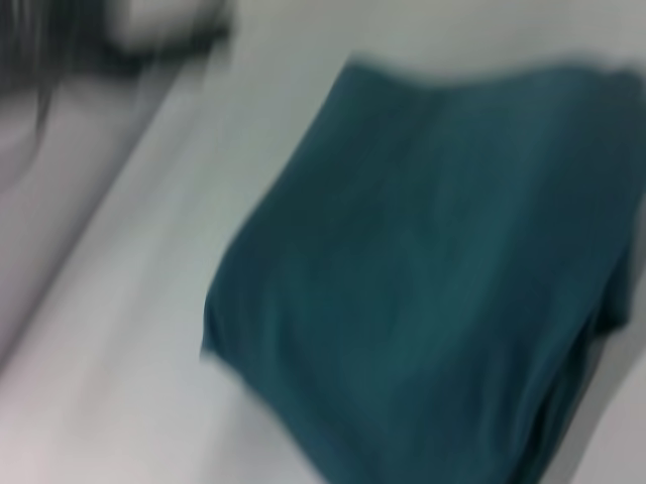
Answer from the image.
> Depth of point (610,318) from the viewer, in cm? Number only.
28.4
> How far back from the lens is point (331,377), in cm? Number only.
38.4
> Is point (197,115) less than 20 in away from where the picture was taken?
No
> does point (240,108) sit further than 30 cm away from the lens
Yes
